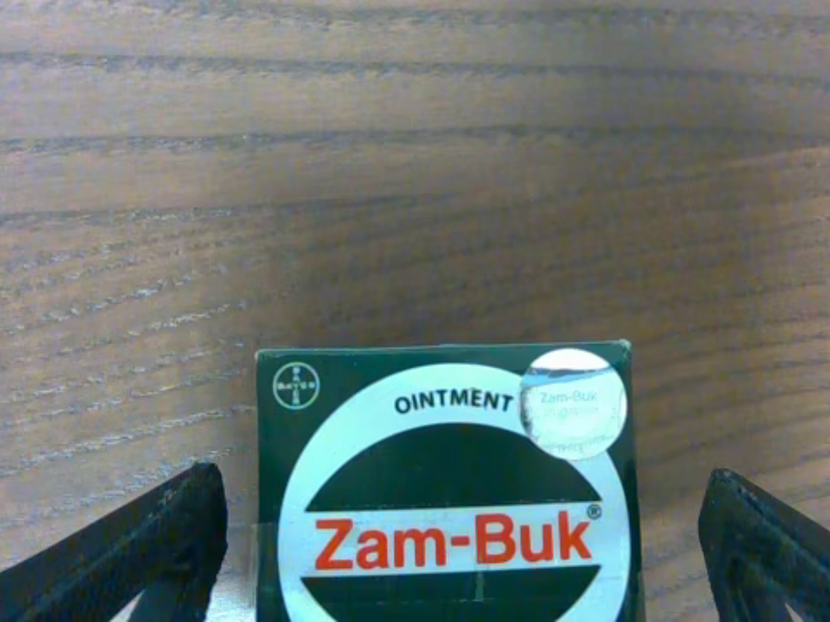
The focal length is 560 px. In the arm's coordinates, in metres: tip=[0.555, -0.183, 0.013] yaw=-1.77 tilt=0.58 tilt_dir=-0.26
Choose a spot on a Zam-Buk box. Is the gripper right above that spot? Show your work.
Zam-Buk box: at (450, 519)
Spot straight below the gripper: (460, 514)
Offset right in the picture ≈ -0.002 m
Offset up in the picture ≈ 0.001 m
Picture right, in the arm's axes = (cos(yaw), sin(yaw)) = (cos(-1.77), sin(-1.77)) = (-0.198, -0.980)
Picture up, in the arm's axes = (-sin(yaw), cos(yaw)) = (0.980, -0.198)
Move = offset right × picture right + offset up × picture up = -0.002 × (-0.198, -0.980) + 0.001 × (0.980, -0.198) = (0.001, 0.002) m
Target = tip + move = (0.555, -0.183) + (0.001, 0.002) = (0.556, -0.181) m
Length of the move = √(0.001² + 0.002²) = 0.002 m
Lined up (within 0.02 m)? 0.002 < 0.02, so yes
